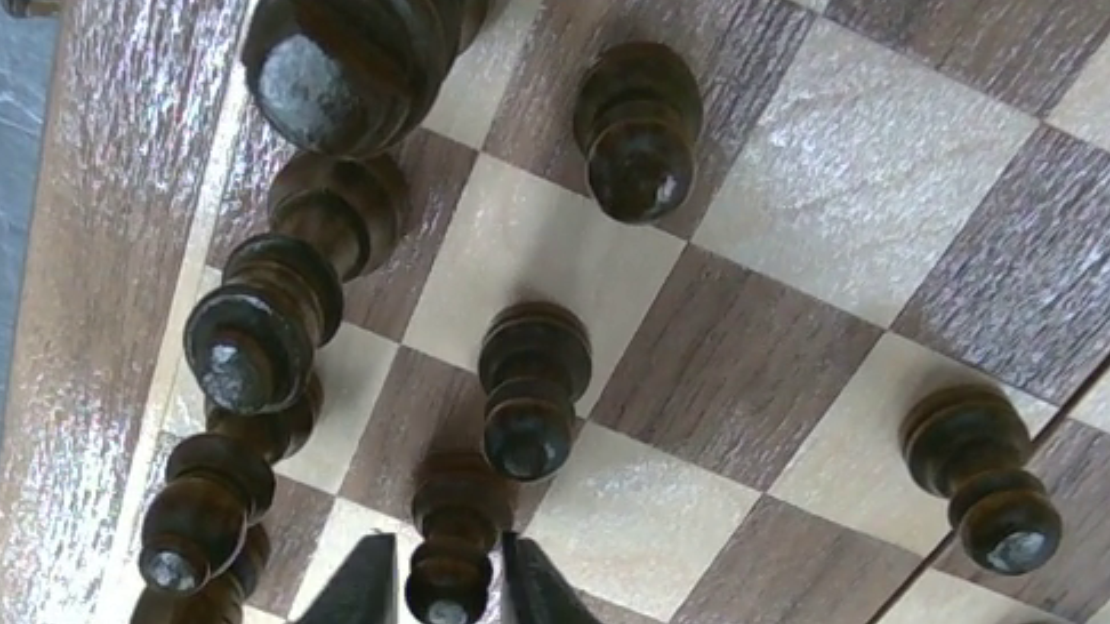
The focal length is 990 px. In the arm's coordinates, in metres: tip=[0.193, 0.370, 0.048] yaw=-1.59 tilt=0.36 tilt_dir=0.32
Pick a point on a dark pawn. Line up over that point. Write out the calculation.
Dark pawn: at (967, 440)
Going straight down, the gripper lands at: (448, 559)
Offset right in the picture ≈ 0.069 m
Offset up in the picture ≈ 0.025 m
Picture right, in the arm's axes = (cos(yaw), sin(yaw)) = (cos(-1.59), sin(-1.59)) = (-0.019, -1.000)
Picture up, in the arm's axes = (-sin(yaw), cos(yaw)) = (1.000, -0.019)
Move = offset right × picture right + offset up × picture up = 0.069 × (-0.019, -1.000) + 0.025 × (1.000, -0.019) = (0.024, -0.069) m
Target = tip + move = (0.193, 0.370) + (0.024, -0.069) = (0.217, 0.301) m
Distance to move = √(0.024² + (-0.069)²) = 0.073 m
Lined up already (within 0.02 m)? 0.073 ≥ 0.02, so no
